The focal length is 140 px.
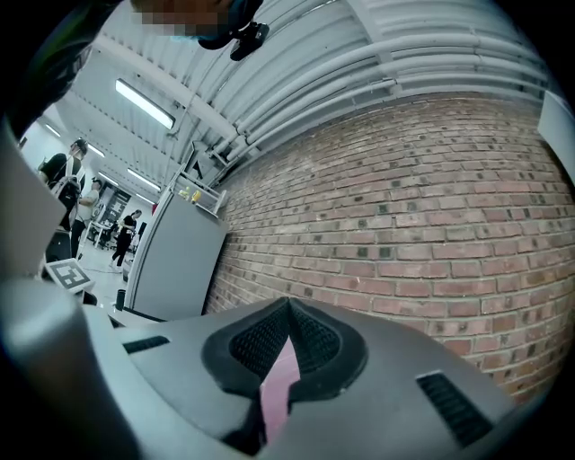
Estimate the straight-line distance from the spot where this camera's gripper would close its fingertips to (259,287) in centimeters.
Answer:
65.1

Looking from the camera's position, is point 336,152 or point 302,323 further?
point 336,152

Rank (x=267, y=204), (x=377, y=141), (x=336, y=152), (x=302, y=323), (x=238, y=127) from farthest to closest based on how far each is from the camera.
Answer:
(x=238, y=127) > (x=267, y=204) > (x=336, y=152) > (x=377, y=141) > (x=302, y=323)

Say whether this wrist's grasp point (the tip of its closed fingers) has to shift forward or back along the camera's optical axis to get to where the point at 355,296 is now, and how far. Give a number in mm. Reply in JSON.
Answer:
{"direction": "forward", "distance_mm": 301}

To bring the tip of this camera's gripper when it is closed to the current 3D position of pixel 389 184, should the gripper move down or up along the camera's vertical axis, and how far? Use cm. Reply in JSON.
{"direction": "up", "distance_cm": 24.0}

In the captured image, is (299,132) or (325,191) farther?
(299,132)

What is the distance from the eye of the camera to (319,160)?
2.752ft

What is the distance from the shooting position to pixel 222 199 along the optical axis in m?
1.511

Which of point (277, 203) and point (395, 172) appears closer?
point (395, 172)

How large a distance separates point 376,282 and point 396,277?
66mm

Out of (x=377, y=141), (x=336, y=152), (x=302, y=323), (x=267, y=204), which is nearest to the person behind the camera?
(x=302, y=323)

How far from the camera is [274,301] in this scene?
0.096 metres

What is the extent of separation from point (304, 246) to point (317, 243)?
69 mm

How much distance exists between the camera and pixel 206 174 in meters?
2.009

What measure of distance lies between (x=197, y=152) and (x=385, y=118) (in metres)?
2.464

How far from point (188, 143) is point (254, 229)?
8.277 ft

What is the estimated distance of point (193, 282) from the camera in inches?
32.35

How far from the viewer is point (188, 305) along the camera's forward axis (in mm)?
767

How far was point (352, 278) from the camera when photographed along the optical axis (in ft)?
1.442

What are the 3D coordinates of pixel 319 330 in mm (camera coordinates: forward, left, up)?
(69, -18, -61)

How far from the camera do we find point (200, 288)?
858 mm

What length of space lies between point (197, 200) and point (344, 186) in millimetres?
1049

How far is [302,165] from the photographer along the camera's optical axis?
0.929 metres

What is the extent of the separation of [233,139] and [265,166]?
1.928 feet

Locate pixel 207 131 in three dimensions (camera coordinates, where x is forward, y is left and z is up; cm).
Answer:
(170.5, 129.6, 155.0)

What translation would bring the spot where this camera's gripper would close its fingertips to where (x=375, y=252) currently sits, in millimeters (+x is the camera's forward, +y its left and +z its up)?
(320, -312, -30)

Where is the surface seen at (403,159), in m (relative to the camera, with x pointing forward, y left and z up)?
(0.478, -0.532, 0.321)
